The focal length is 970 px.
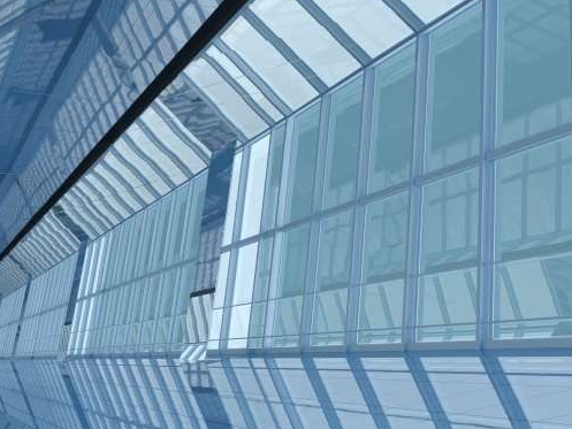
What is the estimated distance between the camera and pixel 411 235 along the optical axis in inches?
579

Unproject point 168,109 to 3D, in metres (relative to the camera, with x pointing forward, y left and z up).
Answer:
(13.99, 1.67, 1.46)

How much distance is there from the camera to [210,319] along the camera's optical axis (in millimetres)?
20320

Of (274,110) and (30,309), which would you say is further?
(30,309)

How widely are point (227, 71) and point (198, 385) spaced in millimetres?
4265

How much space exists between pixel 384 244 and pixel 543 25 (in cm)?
1375

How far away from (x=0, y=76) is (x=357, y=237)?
7.07 meters

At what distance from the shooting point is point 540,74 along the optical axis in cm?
4308

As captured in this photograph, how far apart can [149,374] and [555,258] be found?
24990 mm

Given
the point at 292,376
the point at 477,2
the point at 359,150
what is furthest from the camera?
the point at 359,150

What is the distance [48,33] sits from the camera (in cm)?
993

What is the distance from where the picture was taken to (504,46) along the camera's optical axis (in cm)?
4296

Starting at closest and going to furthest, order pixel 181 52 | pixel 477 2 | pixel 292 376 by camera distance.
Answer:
pixel 181 52, pixel 292 376, pixel 477 2

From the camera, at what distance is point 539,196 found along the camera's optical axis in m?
40.8

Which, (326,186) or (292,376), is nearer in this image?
(292,376)

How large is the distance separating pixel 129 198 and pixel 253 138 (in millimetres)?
7371

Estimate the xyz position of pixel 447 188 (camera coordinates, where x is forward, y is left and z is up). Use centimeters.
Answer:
(3918, -623, 111)

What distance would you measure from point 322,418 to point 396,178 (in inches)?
1225

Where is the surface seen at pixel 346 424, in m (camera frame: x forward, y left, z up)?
(7.62, -0.42, -1.43)

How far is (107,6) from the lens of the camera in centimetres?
907

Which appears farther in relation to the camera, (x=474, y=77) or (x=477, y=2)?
(x=474, y=77)

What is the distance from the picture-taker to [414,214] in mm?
14774

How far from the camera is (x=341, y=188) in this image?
39.1m
